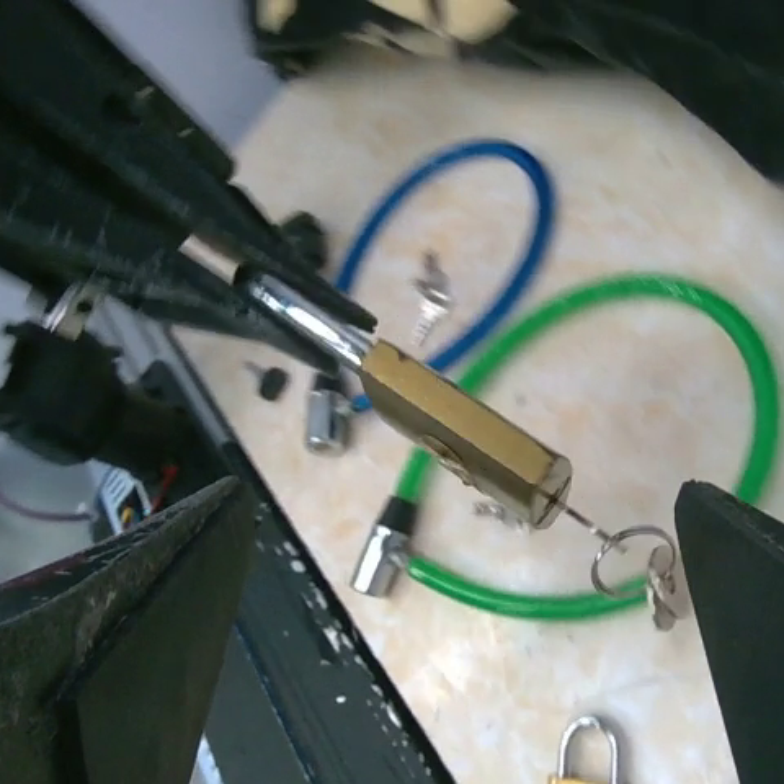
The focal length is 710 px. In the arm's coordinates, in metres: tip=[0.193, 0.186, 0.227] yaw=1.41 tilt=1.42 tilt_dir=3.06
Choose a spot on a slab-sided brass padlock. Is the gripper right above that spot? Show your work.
Slab-sided brass padlock: pixel (588, 722)
Spot straight below the gripper: (498, 512)
Gap right in the image: about -0.062 m (as if seen from straight overhead; perspective puts the point's pixel right of the landing spot)
Gap up in the image: about -0.021 m
Image right, in the arm's axes = (cos(yaw), sin(yaw)) = (cos(1.41), sin(1.41)) = (0.160, 0.987)
Image up, in the arm's axes = (-sin(yaw), cos(yaw)) = (-0.987, 0.160)
Move = gap right * image right + gap up * image up = -0.062 * (0.160, 0.987) + (-0.021) * (-0.987, 0.160) = (0.011, -0.065) m
Goal = tip + move = (0.193, 0.186) + (0.011, -0.065) = (0.204, 0.121) m
Distance to move = sqrt(0.011^2 + (-0.065)^2) = 0.066 m
Lined up (within 0.02 m)? 0.066 >= 0.02, so no
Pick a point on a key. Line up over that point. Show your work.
Key: pixel (435, 286)
Spot straight below the gripper: (498, 512)
Gap right in the image: about -0.150 m
Gap up in the image: about 0.261 m
Image right, in the arm's axes = (cos(yaw), sin(yaw)) = (cos(1.41), sin(1.41)) = (0.160, 0.987)
Image up, in the arm's axes = (-sin(yaw), cos(yaw)) = (-0.987, 0.160)
Move = gap right * image right + gap up * image up = -0.150 * (0.160, 0.987) + 0.261 * (-0.987, 0.160) = (-0.282, -0.106) m
Goal = tip + move = (0.193, 0.186) + (-0.282, -0.106) = (-0.089, 0.080) m
Distance to move = sqrt((-0.282)^2 + (-0.106)^2) = 0.301 m
Already lined up (within 0.02 m)? 0.301 >= 0.02, so no
